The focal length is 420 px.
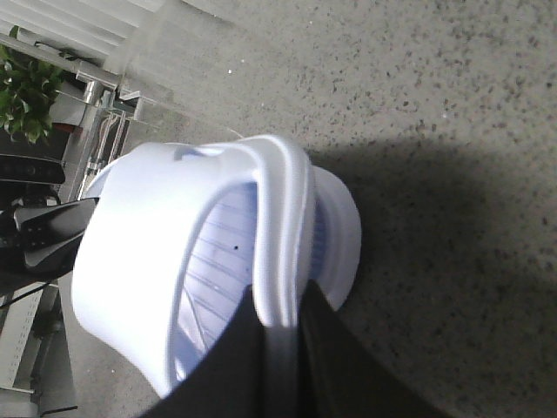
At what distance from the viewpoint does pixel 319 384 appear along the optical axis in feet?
0.228

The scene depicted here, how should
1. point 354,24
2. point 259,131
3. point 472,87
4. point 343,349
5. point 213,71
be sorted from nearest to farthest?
point 343,349 → point 472,87 → point 354,24 → point 259,131 → point 213,71

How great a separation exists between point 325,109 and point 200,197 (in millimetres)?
154

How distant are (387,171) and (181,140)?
347 mm

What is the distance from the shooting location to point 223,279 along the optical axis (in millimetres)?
168

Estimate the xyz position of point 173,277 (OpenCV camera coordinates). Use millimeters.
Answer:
(-32, 23, 125)

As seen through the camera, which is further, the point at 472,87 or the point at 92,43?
the point at 92,43

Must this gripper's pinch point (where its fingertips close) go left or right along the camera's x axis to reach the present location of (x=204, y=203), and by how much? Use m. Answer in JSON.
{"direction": "left", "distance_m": 0.024}

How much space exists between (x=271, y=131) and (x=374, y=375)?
0.256 meters

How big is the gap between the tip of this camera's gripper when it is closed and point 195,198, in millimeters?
44

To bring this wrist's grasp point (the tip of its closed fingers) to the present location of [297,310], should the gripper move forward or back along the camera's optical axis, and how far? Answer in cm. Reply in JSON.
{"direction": "back", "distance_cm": 2.2}

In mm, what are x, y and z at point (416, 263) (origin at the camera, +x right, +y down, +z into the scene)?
(55, 26, 176)

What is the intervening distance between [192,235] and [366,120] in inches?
5.31

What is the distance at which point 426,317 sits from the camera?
16.6 cm

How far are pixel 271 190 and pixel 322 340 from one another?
0.040m

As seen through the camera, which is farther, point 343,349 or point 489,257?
point 489,257

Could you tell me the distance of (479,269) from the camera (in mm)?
153

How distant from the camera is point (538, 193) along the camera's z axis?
0.470 feet

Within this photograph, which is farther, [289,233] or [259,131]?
[259,131]

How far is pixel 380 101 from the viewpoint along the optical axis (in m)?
0.222

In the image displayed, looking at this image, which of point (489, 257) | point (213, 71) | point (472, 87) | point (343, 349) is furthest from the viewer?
point (213, 71)

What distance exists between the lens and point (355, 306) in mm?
198

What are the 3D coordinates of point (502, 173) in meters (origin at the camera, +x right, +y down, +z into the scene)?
(0.080, -0.010, 0.156)

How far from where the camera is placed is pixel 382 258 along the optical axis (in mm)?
192

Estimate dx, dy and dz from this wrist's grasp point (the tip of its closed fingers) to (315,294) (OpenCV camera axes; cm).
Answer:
(0.7, -0.9, -1.4)

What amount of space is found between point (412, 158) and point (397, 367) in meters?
0.089

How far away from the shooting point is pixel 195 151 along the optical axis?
15.8 centimetres
